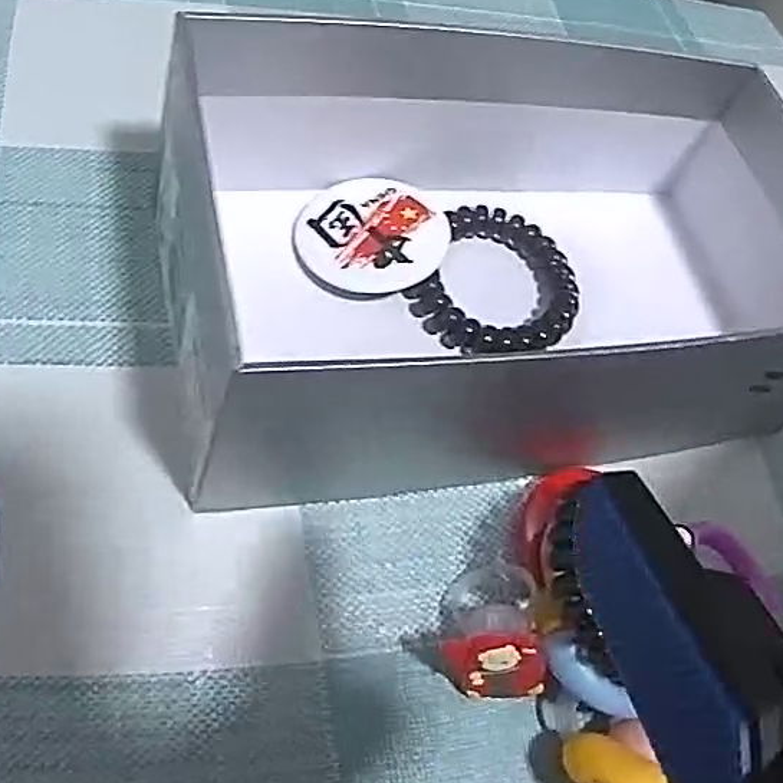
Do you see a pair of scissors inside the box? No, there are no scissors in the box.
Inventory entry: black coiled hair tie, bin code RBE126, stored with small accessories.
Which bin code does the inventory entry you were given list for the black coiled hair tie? RBE126
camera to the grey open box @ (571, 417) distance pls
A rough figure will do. approximately 19 cm
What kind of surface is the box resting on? A checkered teal and white cloth
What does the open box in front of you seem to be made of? Cardboard
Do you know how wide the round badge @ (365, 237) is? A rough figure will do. approximately 4 cm
